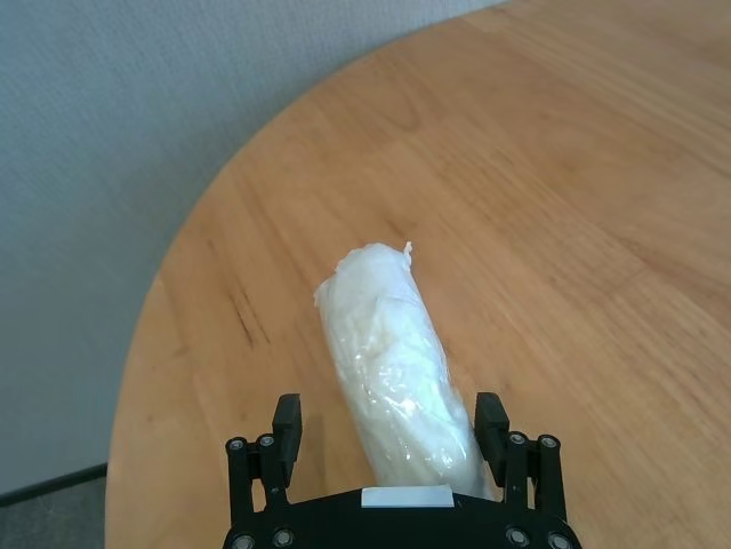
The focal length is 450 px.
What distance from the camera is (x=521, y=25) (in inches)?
14.30

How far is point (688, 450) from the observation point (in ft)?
0.573

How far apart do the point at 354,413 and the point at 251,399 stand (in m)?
0.072

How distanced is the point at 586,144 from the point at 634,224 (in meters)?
0.067

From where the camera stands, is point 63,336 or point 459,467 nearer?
point 459,467

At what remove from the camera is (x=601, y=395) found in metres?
0.192

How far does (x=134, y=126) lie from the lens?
1.308ft

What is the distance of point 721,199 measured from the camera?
0.237 meters

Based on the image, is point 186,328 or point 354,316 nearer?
point 354,316

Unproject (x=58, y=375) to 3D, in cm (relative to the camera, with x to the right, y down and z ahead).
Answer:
(-45.8, 14.7, 67.5)

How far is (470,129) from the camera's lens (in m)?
0.303

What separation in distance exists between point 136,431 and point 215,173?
0.304 metres

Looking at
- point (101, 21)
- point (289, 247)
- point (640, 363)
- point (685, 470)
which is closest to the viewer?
point (685, 470)

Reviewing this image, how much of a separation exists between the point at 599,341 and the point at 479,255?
7.3 cm

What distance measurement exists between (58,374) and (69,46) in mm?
523

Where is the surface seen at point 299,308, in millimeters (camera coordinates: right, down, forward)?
(-33, 16, 245)

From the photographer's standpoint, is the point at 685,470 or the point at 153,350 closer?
the point at 685,470

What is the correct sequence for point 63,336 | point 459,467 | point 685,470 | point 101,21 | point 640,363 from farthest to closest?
1. point 63,336
2. point 101,21
3. point 640,363
4. point 685,470
5. point 459,467

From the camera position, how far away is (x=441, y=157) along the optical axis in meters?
0.293

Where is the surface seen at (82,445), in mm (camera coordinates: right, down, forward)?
(-555, 332, 888)

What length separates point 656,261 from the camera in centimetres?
22.3

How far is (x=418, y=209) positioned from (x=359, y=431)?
0.147 metres

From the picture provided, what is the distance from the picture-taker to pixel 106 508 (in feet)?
0.658
